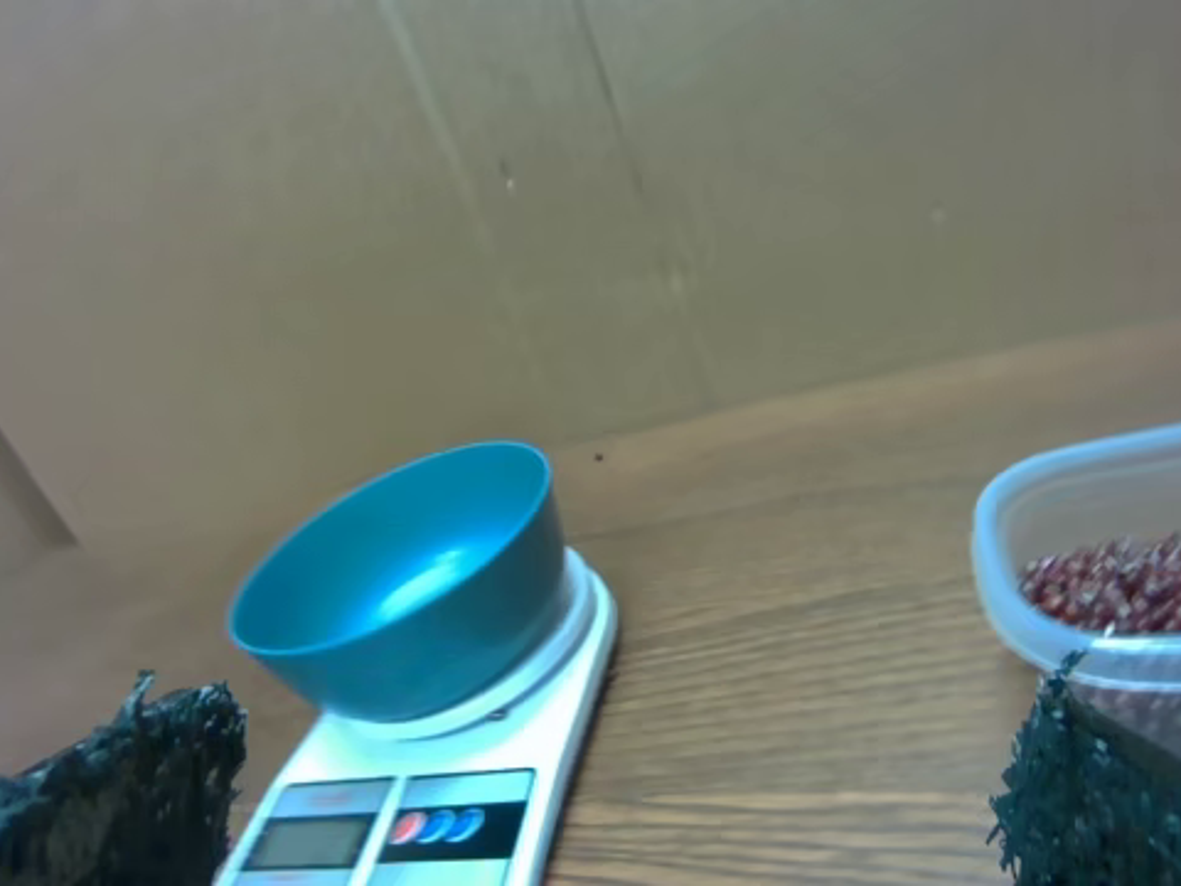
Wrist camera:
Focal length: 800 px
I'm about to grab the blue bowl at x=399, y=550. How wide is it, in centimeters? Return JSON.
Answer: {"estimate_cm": 13.6}
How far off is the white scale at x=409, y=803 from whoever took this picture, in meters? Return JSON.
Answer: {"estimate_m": 0.342}
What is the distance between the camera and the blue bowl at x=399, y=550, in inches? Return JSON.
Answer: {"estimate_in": 18.2}
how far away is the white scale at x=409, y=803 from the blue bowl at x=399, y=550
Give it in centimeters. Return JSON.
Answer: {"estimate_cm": 15.7}
